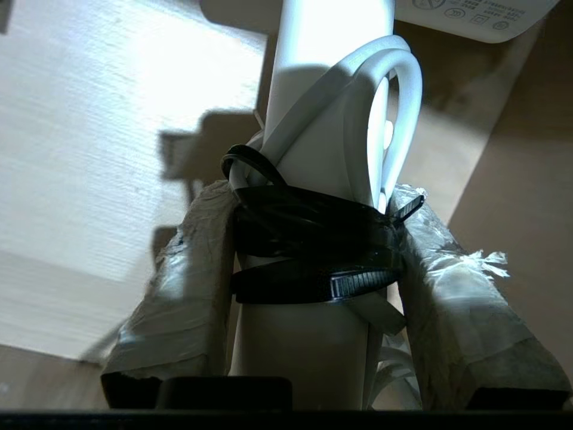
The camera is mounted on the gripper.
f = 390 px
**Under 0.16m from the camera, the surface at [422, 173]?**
no

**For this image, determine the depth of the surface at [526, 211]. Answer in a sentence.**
The depth is 0.176m.

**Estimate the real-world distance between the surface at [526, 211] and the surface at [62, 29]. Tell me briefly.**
Looks like 0.223m.

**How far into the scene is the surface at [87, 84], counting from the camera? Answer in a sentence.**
The surface at [87, 84] sits about 0.173m away.

